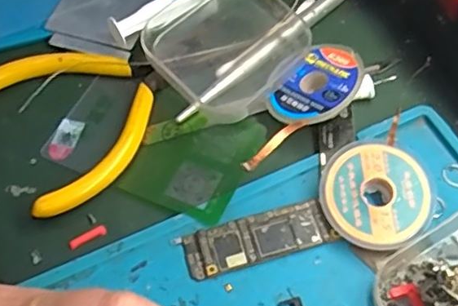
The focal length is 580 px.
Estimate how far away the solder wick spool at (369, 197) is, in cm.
23.3
